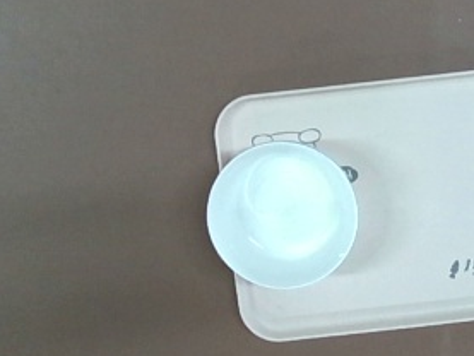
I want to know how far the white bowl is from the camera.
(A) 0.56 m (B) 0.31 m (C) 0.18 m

(A)

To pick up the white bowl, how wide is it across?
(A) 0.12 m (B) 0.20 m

(A)

